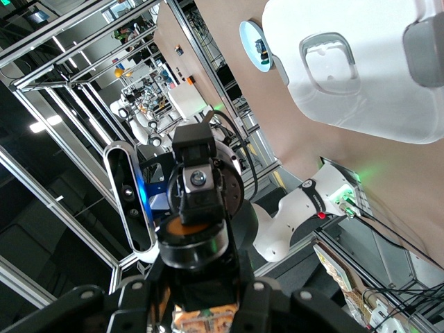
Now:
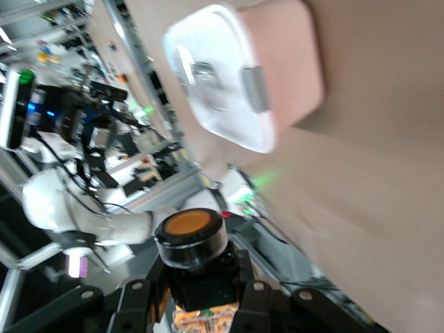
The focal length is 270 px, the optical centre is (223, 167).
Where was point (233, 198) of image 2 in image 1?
[332, 196]
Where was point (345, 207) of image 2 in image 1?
out of view
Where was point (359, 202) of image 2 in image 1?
out of view
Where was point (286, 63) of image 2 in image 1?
out of view
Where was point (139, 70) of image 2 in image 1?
[207, 68]
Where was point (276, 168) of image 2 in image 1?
[397, 159]
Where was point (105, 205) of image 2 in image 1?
hidden
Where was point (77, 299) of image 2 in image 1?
on the gripper
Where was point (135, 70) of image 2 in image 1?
[202, 69]
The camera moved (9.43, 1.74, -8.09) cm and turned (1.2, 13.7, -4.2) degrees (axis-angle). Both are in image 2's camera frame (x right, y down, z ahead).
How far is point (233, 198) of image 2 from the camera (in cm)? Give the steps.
Match in image 1: (332, 196)
Lens distortion: small
Without the rotation = (332, 196) rotated by (-1.2, -13.7, 4.2) degrees = (260, 205)
Parallax in x = 260 - 233 = 27 px
Pixels from centre = 260 - 223 = 37 px
Depth = (focal length * move right - pixels from centre * move ahead) / parallax = (270 * 9.43 - 37 * (-8.09)) / 27 = (2546.1 - (-299.33)) / 27 = 2845.43 / 27 = 105.4 cm
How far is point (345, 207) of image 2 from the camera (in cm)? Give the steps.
Match in image 1: out of view, so can't triangulate
Depth by eye ~ 58.4 cm
